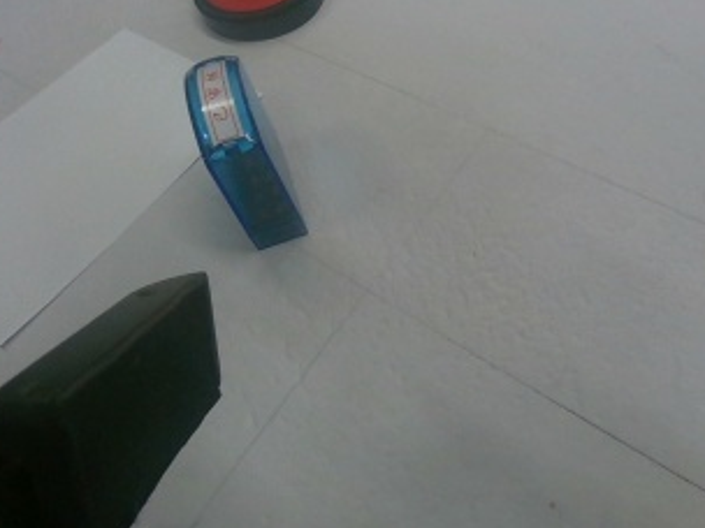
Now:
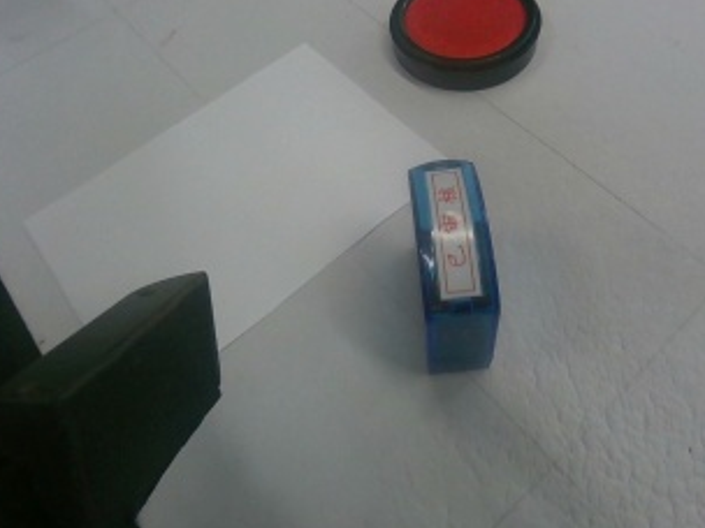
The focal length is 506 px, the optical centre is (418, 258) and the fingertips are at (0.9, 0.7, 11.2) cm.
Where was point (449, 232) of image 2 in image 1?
[213, 99]
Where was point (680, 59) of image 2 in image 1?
out of view
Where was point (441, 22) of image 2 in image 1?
out of view
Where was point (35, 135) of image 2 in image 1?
out of view
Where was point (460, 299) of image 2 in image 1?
[228, 143]
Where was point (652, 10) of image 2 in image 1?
out of view
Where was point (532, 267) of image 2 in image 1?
[335, 155]
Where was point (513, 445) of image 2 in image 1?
[333, 285]
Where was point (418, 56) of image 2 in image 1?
[220, 16]
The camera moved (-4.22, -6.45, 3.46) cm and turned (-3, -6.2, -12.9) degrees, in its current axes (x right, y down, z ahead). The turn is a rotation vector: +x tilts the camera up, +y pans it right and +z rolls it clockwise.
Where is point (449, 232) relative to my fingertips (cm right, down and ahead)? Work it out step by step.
Same point in image 1: (213, 99)
Lens distortion: small
Corrected for the turn = (213, 99) rotated by (3, 6.2, 12.9) degrees = (313, 40)
Shift in y = 40 − 232 = -192 px
Pixels from centre = 40 − 258 = -218 px
Depth = (focal length × move down − pixels from centre × move ahead) ÷ shift = (506 × (-6.45) − (-218) × 3.46) ÷ (-192) = (-3263.7 − (-754.28)) ÷ (-192) = -2509.42 ÷ (-192) = 13.1 cm
Right of the camera = (x − centre x) × depth ÷ focal length = (449 − 418) × 13.1 ÷ 506 = 0.8 cm
Down from the camera = (y − centre y) × depth ÷ focal length = (232 − 258) × 13.1 ÷ 506 = -0.7 cm
From the fingertips = (right, down, depth) − fingertips = (0.8, -0.7, 13.1) − (0.9, 0.7, 11.2) = (-0.1, -1.4, 1.9) cm
Would the fingertips close on that exact spot? no
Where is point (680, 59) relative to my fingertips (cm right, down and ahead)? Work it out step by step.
Same point in image 1: out of view, so can't triangulate
Depth by eye ≈ 22.7 cm
Right of the camera ≈ 11.9 cm
Down from the camera ≈ -9.1 cm
From the fingertips = (right, down, depth) − fingertips = (11.9, -9.1, 22.7) − (0.9, 0.7, 11.2) = (11.0, -9.8, 11.5) cm
Would the fingertips close on that exact spot? no
